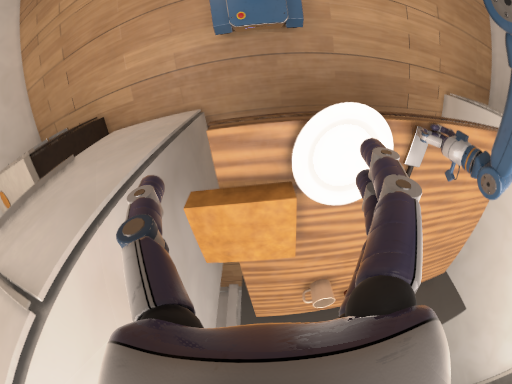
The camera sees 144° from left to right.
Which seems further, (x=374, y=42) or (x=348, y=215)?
(x=374, y=42)

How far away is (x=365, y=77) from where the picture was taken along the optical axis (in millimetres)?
1190

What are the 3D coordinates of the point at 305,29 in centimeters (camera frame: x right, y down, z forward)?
(32.9, -108.0, 102.8)

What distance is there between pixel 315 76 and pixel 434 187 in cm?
108.3

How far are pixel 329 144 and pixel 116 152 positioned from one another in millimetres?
864

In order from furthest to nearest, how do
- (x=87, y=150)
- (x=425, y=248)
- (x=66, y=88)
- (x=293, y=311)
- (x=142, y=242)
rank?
1. (x=66, y=88)
2. (x=87, y=150)
3. (x=293, y=311)
4. (x=425, y=248)
5. (x=142, y=242)

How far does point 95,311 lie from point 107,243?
0.168m

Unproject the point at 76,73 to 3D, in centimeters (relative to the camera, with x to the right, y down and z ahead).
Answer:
(-154.4, -101.9, 105.1)

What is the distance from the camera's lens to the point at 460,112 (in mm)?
1022

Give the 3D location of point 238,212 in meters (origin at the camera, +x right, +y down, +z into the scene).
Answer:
(-0.038, 0.044, 0.440)

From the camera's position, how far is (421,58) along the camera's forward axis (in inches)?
40.32

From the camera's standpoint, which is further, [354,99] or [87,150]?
[354,99]

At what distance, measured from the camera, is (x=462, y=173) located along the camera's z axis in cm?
45.8

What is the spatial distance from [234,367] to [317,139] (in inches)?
17.00

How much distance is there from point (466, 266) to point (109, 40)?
352.8 centimetres

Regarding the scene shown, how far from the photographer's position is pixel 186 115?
118.1 centimetres

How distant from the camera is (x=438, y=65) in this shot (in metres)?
1.020

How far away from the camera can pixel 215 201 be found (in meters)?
0.443

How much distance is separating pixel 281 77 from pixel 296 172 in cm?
107.6

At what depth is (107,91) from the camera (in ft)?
3.920

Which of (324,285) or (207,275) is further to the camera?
(207,275)

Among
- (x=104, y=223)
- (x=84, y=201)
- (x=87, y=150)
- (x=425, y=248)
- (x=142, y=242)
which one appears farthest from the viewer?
(x=87, y=150)

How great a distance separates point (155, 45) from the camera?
1052 mm
